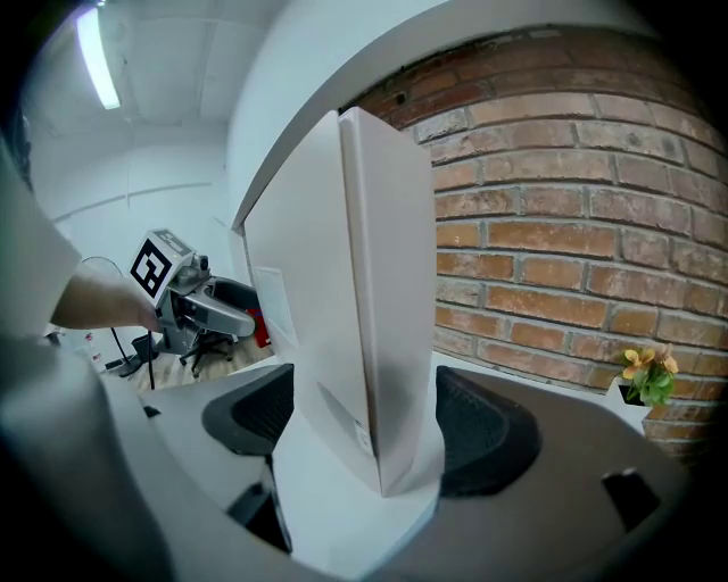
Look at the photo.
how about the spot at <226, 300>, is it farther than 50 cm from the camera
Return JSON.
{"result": false}
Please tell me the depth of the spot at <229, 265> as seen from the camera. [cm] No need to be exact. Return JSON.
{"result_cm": 207}
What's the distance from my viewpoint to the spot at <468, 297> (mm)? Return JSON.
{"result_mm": 316}
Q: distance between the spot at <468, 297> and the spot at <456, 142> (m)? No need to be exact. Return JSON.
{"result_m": 0.31}
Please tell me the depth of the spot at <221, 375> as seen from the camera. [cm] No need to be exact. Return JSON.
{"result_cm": 124}
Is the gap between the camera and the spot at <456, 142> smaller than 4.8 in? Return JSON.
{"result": false}
